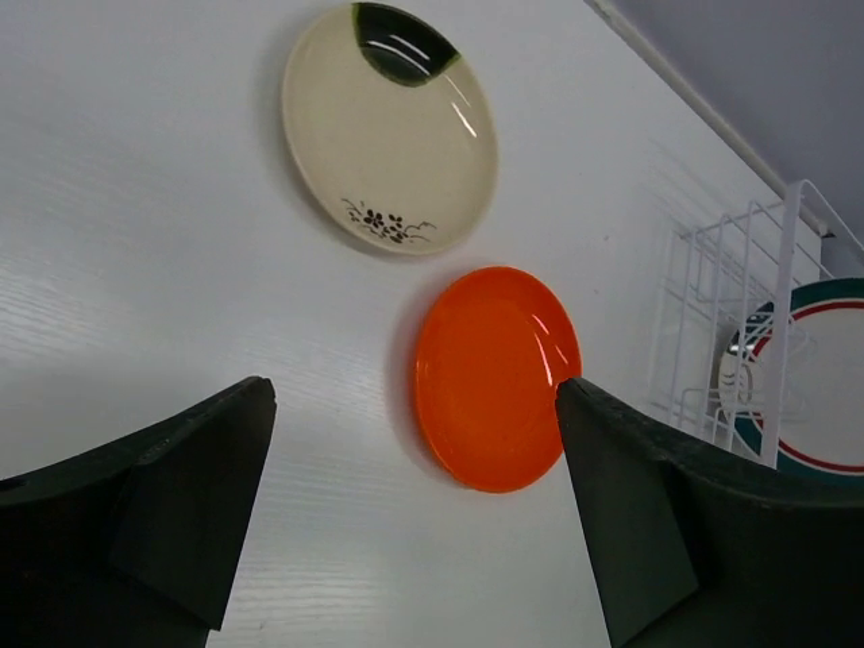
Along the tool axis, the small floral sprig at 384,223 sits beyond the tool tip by 16.9 cm.
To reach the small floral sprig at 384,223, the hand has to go left.
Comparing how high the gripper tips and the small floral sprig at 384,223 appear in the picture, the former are lower.
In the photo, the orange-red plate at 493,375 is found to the right of the gripper.
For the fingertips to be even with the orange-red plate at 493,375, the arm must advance 12.1 cm.
